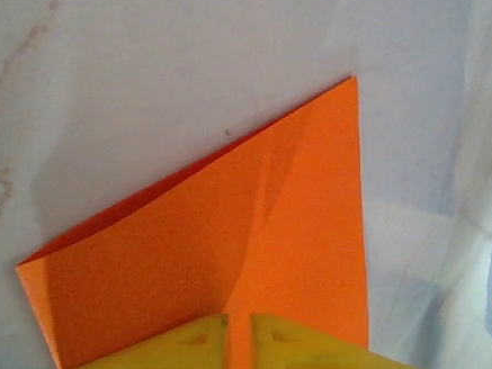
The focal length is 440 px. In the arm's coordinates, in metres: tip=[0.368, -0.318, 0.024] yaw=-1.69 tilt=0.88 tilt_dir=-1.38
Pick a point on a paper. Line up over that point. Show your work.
Paper: at (241, 207)
Where the gripper would land: (218, 326)
Offset right in the picture ≈ 0.007 m
Offset up in the picture ≈ 0.025 m
Picture right, in the arm's axes = (cos(yaw), sin(yaw)) = (cos(-1.69), sin(-1.69)) = (-0.119, -0.993)
Picture up, in the arm's axes = (-sin(yaw), cos(yaw)) = (0.993, -0.119)
Move = offset right * picture right + offset up * picture up = 0.007 * (-0.119, -0.993) + 0.025 * (0.993, -0.119) = (0.024, -0.010) m
Target = tip + move = (0.368, -0.318) + (0.024, -0.010) = (0.392, -0.328) m
Length of the move = sqrt(0.024^2 + (-0.010)^2) = 0.026 m
Lined up to begin with (within 0.02 m)? 0.026 >= 0.02, so no
